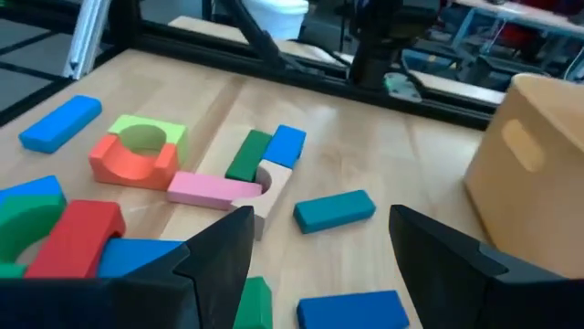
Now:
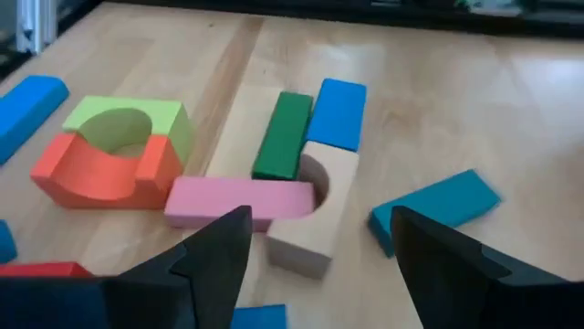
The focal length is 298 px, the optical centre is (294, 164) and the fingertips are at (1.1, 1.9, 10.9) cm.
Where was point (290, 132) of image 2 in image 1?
[253, 154]
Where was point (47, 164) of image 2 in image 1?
[99, 151]
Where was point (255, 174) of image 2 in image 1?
[227, 175]
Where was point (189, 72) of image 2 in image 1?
[189, 108]
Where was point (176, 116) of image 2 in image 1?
[182, 134]
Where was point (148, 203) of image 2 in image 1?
[155, 185]
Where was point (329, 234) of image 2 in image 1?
[265, 207]
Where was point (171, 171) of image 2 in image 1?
[174, 167]
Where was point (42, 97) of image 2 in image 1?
[86, 110]
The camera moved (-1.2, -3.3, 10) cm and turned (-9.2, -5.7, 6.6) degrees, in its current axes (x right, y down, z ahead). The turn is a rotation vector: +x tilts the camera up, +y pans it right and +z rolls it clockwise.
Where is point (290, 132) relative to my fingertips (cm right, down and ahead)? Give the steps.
In image 1: (253, 154)
Lens distortion: small
Without the rotation = (253, 154) rotated by (9.2, 5.7, -6.6) degrees = (279, 109)
Shift in y = 109 - 132 = -23 px
Pixels from centre = 109 - 164 = -55 px
Depth = (focal length · move down - pixels from centre · move ahead) / shift = (298 · (-3.3) - (-55) · 10) / (-23) = (-983.4 - (-550)) / (-23) = -433.4 / (-23) = 18.8 cm
Right of the camera = (x - centre x) · depth / focal length = (290 - 294) · 18.8 / 298 = -0.3 cm
Down from the camera = (y - centre y) · depth / focal length = (132 - 164) · 18.8 / 298 = -2.0 cm
Offset = (right, down, depth) - fingertips = (-0.3, -2.0, 18.8) - (1.1, 1.9, 10.9) = (-1.4, -3.9, 7.9) cm
Would the fingertips close on that exact spot? no
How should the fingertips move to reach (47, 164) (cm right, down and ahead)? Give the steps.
In image 1: (99, 151)
Lens distortion: small
Without the rotation = (99, 151) rotated by (9.2, 5.7, -6.6) degrees = (134, 125)
Shift in x = 134 - 47 = 87 px
Pixels from centre = 134 - 294 = -160 px
Depth = (focal length · move right - pixels from centre · move ahead) / shift = (298 · (-1.2) - (-160) · 10) / 87 = (-357.6 - (-1600)) / 87 = 1242.4 / 87 = 14.3 cm
Right of the camera = (x - centre x) · depth / focal length = (47 - 294) · 14.3 / 298 = -11.9 cm
Down from the camera = (y - centre y) · depth / focal length = (164 - 164) · 14.3 / 298 = 0.0 cm
Offset = (right, down, depth) - fingertips = (-11.9, 0.0, 14.3) - (1.1, 1.9, 10.9) = (-13.0, -1.9, 3.4) cm
Would the fingertips close on that exact spot? no
